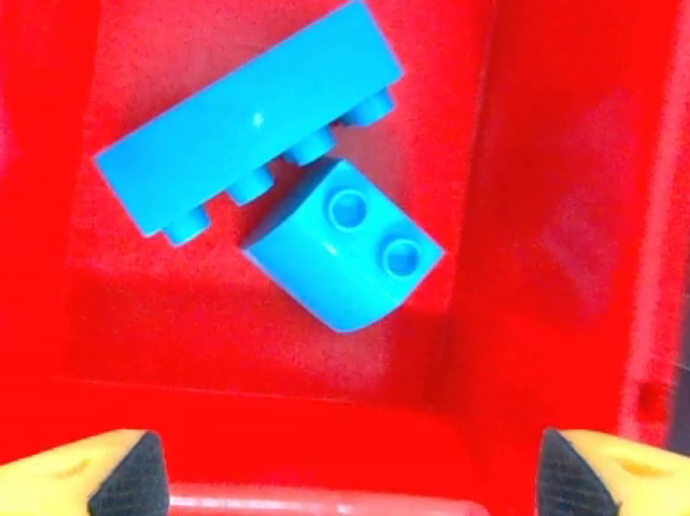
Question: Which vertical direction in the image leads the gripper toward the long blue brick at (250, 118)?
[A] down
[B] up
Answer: B

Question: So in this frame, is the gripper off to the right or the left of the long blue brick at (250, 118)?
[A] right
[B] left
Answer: A

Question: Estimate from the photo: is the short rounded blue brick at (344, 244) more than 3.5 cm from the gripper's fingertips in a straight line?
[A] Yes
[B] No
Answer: A

